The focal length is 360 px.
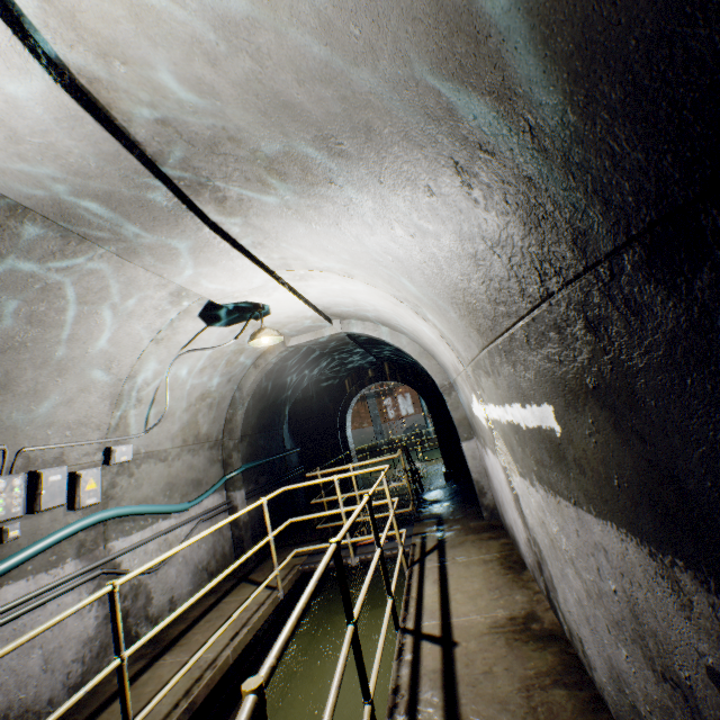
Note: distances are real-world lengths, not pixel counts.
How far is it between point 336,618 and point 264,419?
423cm

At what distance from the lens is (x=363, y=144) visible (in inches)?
61.6

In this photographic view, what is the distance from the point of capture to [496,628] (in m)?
3.10

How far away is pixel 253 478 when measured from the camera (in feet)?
25.1

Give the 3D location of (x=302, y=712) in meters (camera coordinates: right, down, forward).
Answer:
(-0.65, 3.94, 4.02)

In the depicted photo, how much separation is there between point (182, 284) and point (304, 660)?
16.9 ft

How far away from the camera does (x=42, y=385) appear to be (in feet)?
11.4

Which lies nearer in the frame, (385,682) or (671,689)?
(671,689)

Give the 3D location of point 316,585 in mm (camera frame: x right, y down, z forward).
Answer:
(-223, 1163, 1856)

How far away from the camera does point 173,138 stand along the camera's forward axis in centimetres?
209

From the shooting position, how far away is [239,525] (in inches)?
255

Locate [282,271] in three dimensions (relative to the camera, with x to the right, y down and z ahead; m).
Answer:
(-0.89, -1.02, 4.14)

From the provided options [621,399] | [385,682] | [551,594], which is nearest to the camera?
[621,399]

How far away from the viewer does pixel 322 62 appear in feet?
4.22

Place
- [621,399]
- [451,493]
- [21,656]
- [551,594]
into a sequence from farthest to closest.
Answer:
1. [451,493]
2. [21,656]
3. [551,594]
4. [621,399]

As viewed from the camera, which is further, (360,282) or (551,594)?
(360,282)

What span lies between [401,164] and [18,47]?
5.30 ft

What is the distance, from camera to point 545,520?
240cm

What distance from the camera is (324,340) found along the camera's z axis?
685 cm

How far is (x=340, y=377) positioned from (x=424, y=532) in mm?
7423

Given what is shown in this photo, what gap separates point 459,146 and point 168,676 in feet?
16.5

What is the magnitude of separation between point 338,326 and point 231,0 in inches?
210
